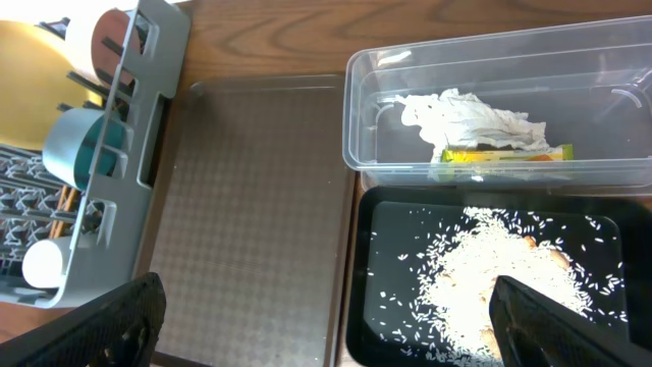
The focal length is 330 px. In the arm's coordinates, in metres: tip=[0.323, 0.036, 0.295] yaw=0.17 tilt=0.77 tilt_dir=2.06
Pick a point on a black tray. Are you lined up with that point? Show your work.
Black tray: at (623, 217)
Spot straight below the gripper: (401, 288)
Error right in the image ≈ 0.220 m
Error up in the image ≈ 0.070 m
Image right, in the arm's axes = (cos(yaw), sin(yaw)) = (cos(0.17), sin(0.17)) = (0.986, 0.169)
Image up, in the arm's axes = (-sin(yaw), cos(yaw)) = (-0.169, 0.986)
Move = error right · image right + error up · image up = 0.220 · (0.986, 0.169) + 0.070 · (-0.169, 0.986) = (0.205, 0.106) m
Target = tip + move = (0.323, 0.036) + (0.205, 0.106) = (0.528, 0.142) m
Length of the move = √(0.205² + 0.106²) = 0.231 m
Lined up (within 0.02 m)? 0.231 ≥ 0.02, so no
